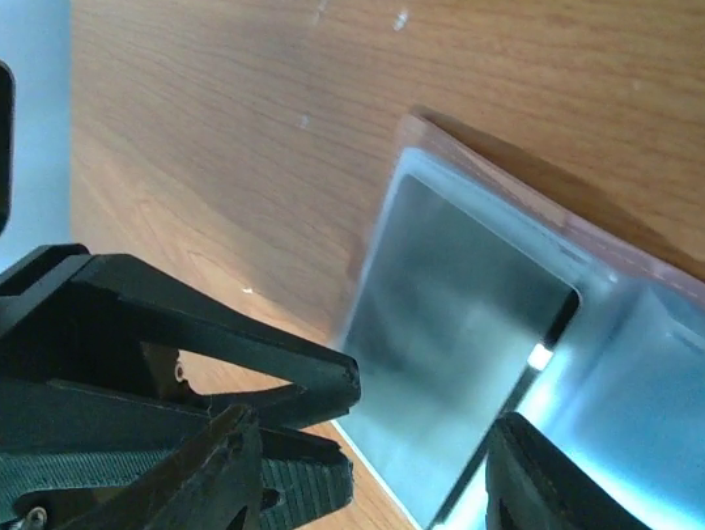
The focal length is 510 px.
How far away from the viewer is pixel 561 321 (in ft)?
0.335

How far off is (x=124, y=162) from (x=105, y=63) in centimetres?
7.9

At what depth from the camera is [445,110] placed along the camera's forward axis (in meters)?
0.132

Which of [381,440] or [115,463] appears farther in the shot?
[381,440]

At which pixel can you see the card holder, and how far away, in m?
(661, 389), 0.089 m

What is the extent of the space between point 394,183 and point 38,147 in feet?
1.681

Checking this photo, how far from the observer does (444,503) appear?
0.445ft

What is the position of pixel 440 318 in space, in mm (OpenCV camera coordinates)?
(22, 14, 130)

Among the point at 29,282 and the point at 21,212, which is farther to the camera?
the point at 21,212

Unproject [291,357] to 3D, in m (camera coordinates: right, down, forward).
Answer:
(-0.016, 0.024, 0.136)

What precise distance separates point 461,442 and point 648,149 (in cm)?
8.0

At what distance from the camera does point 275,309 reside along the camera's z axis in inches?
8.38

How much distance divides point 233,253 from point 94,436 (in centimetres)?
14.5

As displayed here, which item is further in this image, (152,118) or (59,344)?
(152,118)

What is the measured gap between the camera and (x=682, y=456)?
88mm

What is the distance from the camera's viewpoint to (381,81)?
15.0 centimetres

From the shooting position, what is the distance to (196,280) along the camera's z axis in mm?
276

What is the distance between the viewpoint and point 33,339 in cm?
12.4

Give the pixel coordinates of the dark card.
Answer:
(459, 291)
